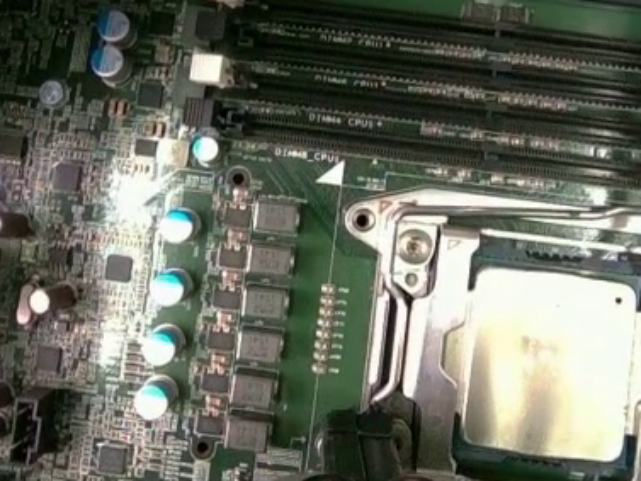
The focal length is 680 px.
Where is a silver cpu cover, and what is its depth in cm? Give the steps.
Location: (570, 356)
Endpoints: (536, 461), (559, 206)
Size in the image = √((559 - 536)² + (461 - 206)²) = 256 px
Real size ≈ 6.0 cm
Distance from the camera = focal length · real size / size in the image = 680 · 6.0 / 256 = 15.9 cm
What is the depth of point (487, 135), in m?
0.168
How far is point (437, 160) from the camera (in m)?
0.169
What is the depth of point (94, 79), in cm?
17.2
